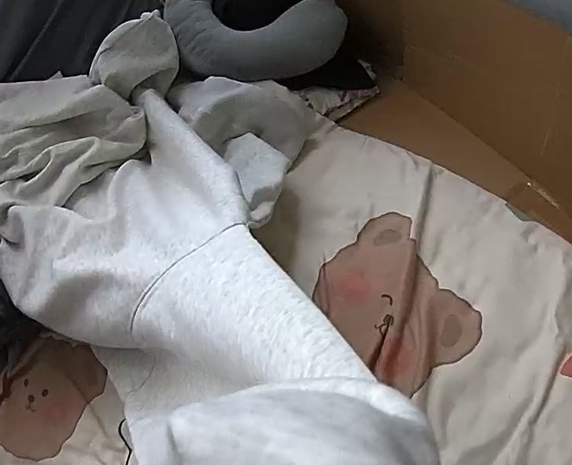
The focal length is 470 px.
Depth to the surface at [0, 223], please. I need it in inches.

21.1 in.

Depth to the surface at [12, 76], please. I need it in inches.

25.8 in.

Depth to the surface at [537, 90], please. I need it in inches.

19.2 in.

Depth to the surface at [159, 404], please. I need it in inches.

18.0 in.

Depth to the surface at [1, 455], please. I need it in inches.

19.6 in.

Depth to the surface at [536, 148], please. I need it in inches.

21.0 in.

